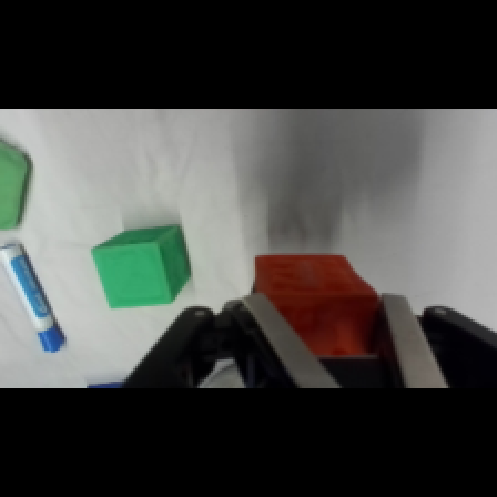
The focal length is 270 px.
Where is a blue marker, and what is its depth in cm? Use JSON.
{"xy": [32, 298], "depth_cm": 27.0}
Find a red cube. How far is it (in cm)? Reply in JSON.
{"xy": [309, 287], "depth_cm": 12.0}
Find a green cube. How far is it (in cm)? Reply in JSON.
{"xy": [140, 265], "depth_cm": 20.9}
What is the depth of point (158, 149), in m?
0.23
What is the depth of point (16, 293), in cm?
28.5
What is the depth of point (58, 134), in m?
0.23
